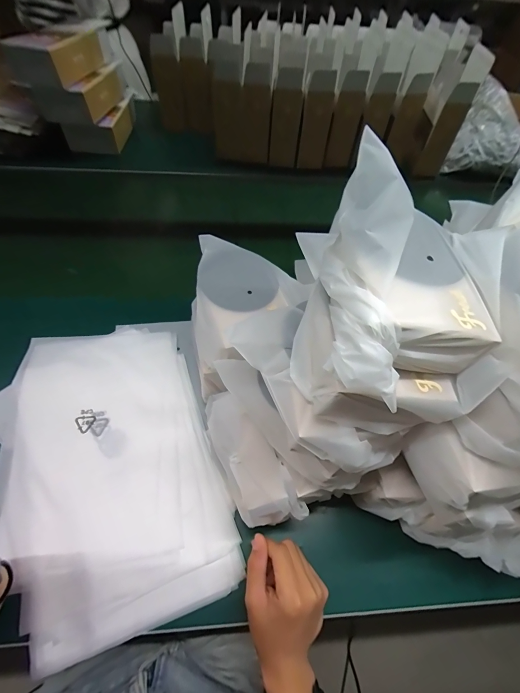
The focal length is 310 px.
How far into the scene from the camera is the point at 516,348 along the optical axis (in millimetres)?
199

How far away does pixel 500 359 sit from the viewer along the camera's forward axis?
21.0 cm

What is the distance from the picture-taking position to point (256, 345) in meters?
0.28

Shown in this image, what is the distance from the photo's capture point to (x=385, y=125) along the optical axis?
71.7cm

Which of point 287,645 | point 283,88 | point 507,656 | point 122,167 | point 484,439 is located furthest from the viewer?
point 507,656

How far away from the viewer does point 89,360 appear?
460mm

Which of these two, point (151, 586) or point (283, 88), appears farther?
point (283, 88)

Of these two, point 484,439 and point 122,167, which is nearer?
point 484,439

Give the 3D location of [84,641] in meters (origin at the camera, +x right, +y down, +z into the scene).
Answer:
(-0.172, 0.290, 0.307)

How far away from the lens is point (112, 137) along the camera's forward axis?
716 millimetres

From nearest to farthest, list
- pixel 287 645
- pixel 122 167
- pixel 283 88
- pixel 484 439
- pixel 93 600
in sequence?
pixel 484 439, pixel 287 645, pixel 93 600, pixel 283 88, pixel 122 167

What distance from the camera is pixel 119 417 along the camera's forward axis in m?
0.42

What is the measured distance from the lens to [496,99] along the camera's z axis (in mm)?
771

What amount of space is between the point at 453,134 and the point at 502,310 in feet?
2.44

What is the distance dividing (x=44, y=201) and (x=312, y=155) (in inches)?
26.02

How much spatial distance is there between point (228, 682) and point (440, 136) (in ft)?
3.45

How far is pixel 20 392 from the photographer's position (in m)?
0.42

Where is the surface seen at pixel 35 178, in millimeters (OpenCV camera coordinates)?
(-516, -386, 718)

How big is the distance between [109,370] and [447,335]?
1.408 feet

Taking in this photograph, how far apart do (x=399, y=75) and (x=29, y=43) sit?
0.71 m

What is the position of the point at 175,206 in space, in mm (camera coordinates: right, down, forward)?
(-210, -349, 778)

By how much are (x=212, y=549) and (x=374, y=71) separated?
92.0 centimetres

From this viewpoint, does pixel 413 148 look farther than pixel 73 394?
Yes
